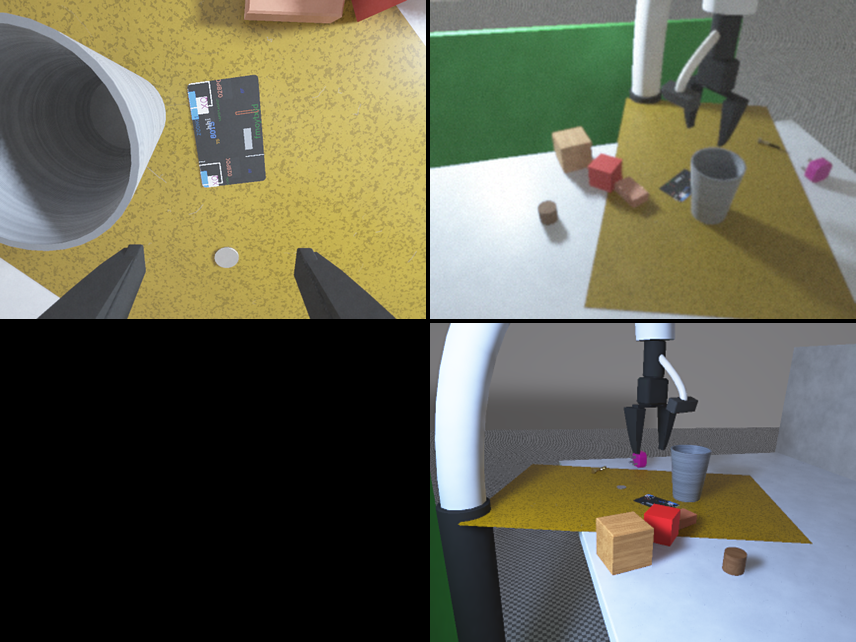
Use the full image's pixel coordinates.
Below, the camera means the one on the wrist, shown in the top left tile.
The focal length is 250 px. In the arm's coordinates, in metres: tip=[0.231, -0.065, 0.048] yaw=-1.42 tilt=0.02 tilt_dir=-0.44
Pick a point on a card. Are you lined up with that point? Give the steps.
Card: at (228, 130)
Where the gripper would land: (218, 176)
Error right in the image ≈ 0.008 m
Error up in the image ≈ 0.039 m
Image right, in the arm's axes = (cos(yaw), sin(yaw)) = (cos(-1.42), sin(-1.42)) = (0.150, -0.989)
Image up, in the arm's axes = (-sin(yaw), cos(yaw)) = (0.989, 0.150)
Move = error right · image right + error up · image up = 0.008 · (0.150, -0.989) + 0.039 · (0.989, 0.150) = (0.040, -0.002) m
Goal = tip + move = (0.231, -0.065) + (0.040, -0.002) = (0.271, -0.067) m
Distance to move = √(0.040² + (-0.002)²) = 0.040 m
Lined up (within 0.02 m)? 0.040 ≥ 0.02, so no
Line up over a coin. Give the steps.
Coin: at (226, 256)
Where the gripper would land: (218, 176)
Error right in the image ≈ 0.008 m
Error up in the image ≈ -0.079 m
Image right, in the arm's axes = (cos(yaw), sin(yaw)) = (cos(-1.42), sin(-1.42)) = (0.150, -0.989)
Image up, in the arm's axes = (-sin(yaw), cos(yaw)) = (0.989, 0.150)
Move = error right · image right + error up · image up = 0.008 · (0.150, -0.989) + (-0.079) · (0.989, 0.150) = (-0.077, -0.020) m
Goal = tip + move = (0.231, -0.065) + (-0.077, -0.020) = (0.154, -0.085) m
Distance to move = √((-0.077)² + (-0.020)²) = 0.080 m
Lined up already (within 0.02 m)? 0.080 ≥ 0.02, so no
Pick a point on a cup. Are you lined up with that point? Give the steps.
Cup: at (67, 136)
Where the gripper would land: (218, 176)
Error right in the image ≈ -0.102 m
Error up in the image ≈ 0.041 m
Image right, in the arm's axes = (cos(yaw), sin(yaw)) = (cos(-1.42), sin(-1.42)) = (0.150, -0.989)
Image up, in the arm's axes = (-sin(yaw), cos(yaw)) = (0.989, 0.150)
Move = error right · image right + error up · image up = -0.102 · (0.150, -0.989) + 0.041 · (0.989, 0.150) = (0.025, 0.107) m
Goal = tip + move = (0.231, -0.065) + (0.025, 0.107) = (0.256, 0.042) m
Distance to move = √(0.025² + 0.107²) = 0.110 m
Lined up (within 0.02 m)? 0.110 ≥ 0.02, so no
